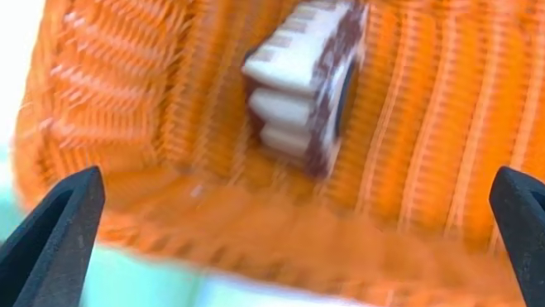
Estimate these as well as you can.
Between the spot at x=45, y=31 and the spot at x=242, y=11, the one more in the foreground is the spot at x=45, y=31.
Between the spot at x=530, y=214 and the spot at x=298, y=192, the one more in the foreground is the spot at x=530, y=214.
The Euclidean distance from the spot at x=530, y=214 to the spot at x=266, y=305 measures 218mm.
The estimated depth of the spot at x=266, y=305 from the camera is 299mm.
The z-distance from the camera to the spot at x=322, y=52 is 272mm.
